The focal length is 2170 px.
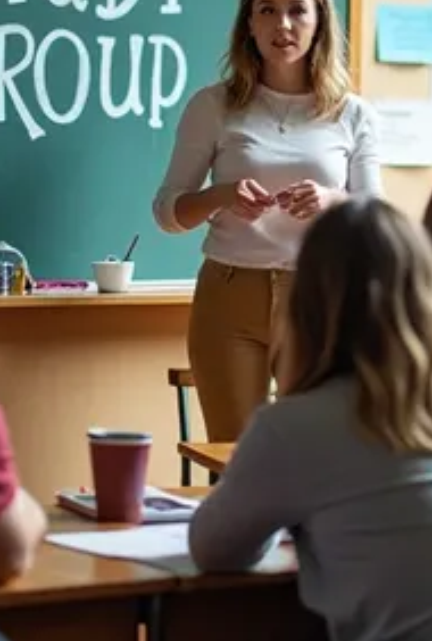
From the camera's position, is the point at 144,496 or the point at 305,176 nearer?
the point at 144,496

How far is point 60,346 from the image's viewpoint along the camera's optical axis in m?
5.42

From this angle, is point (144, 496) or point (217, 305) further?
point (217, 305)

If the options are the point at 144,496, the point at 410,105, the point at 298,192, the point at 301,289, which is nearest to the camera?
the point at 301,289

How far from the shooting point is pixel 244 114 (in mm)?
5144

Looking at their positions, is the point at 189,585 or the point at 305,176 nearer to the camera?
the point at 189,585

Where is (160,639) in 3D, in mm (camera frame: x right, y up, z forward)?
(-70, -404, 2766)

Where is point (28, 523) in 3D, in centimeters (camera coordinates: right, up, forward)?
(-22, -24, 259)

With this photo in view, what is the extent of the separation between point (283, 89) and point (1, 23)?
2.33 ft

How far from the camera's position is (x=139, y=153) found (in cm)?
556

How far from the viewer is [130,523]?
3.12 metres

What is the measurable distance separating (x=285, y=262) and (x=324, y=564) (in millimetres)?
2465

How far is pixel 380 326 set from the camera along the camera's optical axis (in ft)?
8.57

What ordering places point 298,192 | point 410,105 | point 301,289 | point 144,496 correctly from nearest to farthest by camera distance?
point 301,289 < point 144,496 < point 298,192 < point 410,105

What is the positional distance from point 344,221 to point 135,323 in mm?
2975

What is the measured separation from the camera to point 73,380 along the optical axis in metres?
5.46

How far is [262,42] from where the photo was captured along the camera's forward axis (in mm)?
5121

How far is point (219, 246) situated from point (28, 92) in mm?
637

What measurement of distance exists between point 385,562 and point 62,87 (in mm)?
2973

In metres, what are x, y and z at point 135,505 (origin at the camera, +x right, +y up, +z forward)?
(-0.12, -0.27, 3.14)

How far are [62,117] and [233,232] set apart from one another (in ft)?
1.94

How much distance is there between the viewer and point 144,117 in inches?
219

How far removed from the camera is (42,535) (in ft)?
9.25
